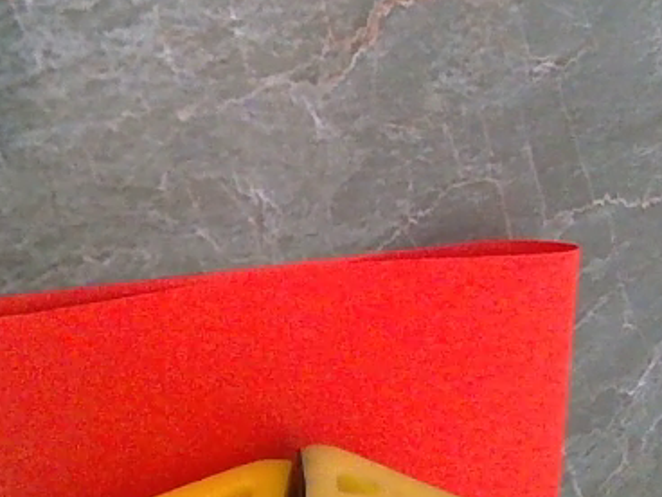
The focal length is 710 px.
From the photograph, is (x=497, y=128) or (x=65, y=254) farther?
(x=497, y=128)

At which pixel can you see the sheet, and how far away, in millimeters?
(162, 366), 78 millimeters

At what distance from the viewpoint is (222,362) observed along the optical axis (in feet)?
0.268

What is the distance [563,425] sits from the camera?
113 mm

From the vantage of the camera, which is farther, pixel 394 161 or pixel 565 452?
pixel 565 452

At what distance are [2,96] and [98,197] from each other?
0.014 meters

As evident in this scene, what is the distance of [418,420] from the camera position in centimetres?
9.7

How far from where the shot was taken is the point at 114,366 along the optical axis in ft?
0.246

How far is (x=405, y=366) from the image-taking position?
3.71 inches

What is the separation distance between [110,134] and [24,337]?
22 millimetres

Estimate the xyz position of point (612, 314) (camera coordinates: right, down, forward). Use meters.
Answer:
(0.048, 0.011, 0.125)

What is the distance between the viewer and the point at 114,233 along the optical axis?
74 millimetres

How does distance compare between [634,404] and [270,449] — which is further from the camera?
[634,404]

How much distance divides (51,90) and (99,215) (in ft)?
0.045

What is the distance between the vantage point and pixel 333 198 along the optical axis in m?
0.089

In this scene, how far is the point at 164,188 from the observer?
76mm

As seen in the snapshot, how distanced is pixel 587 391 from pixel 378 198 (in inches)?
2.34

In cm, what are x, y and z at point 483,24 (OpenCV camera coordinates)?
(2.0, -3.0, 9.6)
